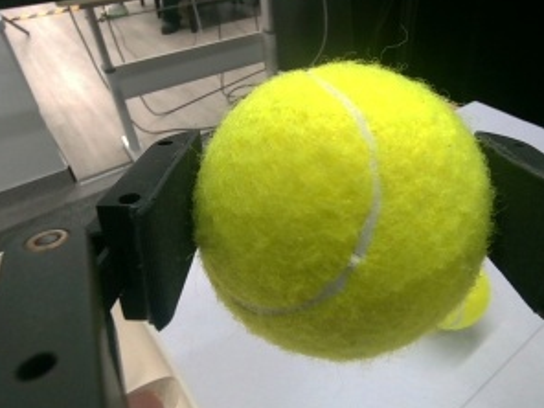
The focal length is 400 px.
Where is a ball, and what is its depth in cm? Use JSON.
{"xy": [344, 204], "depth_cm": 7.7}
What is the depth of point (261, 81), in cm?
246.6
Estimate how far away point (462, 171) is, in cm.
8.5
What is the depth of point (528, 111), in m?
1.284
